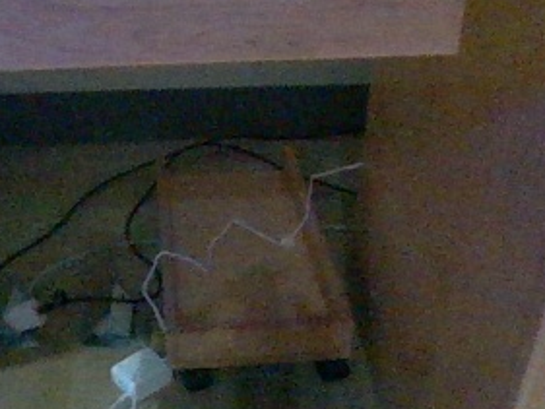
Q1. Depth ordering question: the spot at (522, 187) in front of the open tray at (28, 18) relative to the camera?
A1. no

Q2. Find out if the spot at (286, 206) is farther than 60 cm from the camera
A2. yes

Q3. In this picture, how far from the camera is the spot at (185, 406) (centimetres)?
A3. The depth is 101.6 cm.

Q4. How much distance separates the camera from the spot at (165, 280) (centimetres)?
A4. That's 109.0 cm.

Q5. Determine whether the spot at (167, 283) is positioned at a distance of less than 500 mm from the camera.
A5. no

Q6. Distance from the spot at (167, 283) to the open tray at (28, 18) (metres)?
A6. Roughly 0.734 m in a straight line.

